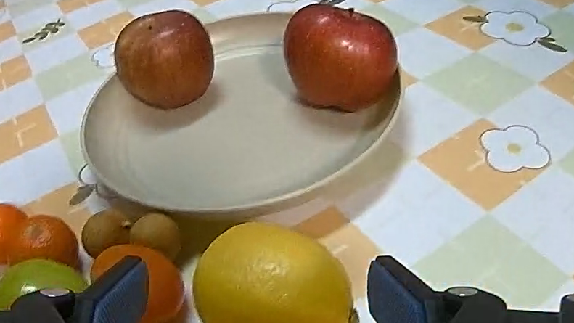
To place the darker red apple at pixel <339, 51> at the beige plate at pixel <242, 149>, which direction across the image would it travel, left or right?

left

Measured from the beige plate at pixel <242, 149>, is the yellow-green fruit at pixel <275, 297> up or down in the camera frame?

down

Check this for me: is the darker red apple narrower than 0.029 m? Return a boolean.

false

